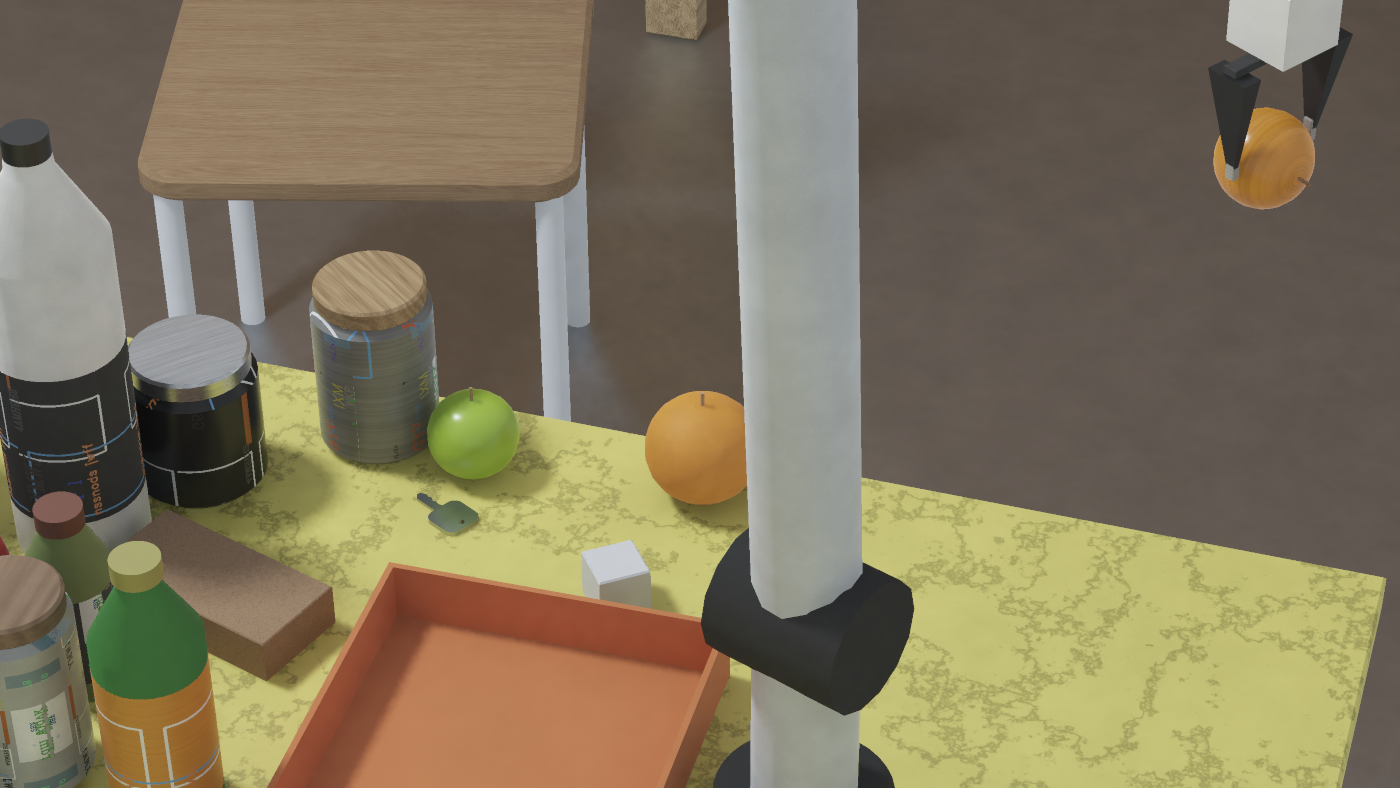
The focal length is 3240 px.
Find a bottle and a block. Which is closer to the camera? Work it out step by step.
Bottle: pixel (152, 680), depth ~ 183.5 cm
Block: pixel (616, 575), depth ~ 204.9 cm
Comparison: 183.5 < 204.9
Closer: bottle
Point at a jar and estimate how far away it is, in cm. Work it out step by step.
Position in the image: (198, 411)
Edge pixels: (187, 315), (213, 506)
Size in the image = sqrt((213 - 187)**2 + (506 - 315)**2) = 193 px
True size ~ 12.8 cm
Distance = focal length * true size / size in the image = 3240 * 12.8 / 193 = 214.9 cm
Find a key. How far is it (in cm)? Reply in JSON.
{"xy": [449, 515], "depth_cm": 214.7}
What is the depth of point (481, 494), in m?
2.170
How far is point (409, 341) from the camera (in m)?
2.138
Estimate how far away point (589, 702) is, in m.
2.002
